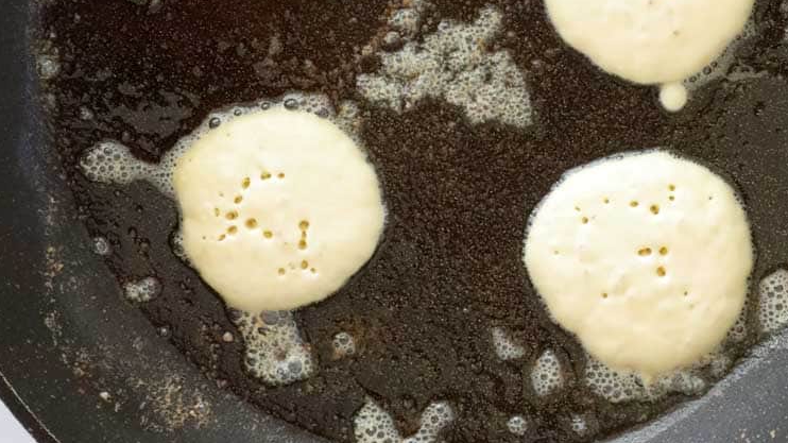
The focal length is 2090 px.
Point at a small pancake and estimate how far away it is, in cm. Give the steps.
Position in the image: (643, 259)
Edges: (552, 187), (726, 330)
Size in the image = √((726 - 552)² + (330 - 187)²) = 225 px
True size ≈ 5.9 cm
Distance = focal length · true size / size in the image = 2090 · 5.9 / 225 = 54.8 cm
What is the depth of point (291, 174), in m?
0.543
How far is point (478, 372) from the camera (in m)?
0.548
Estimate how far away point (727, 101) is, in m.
0.547
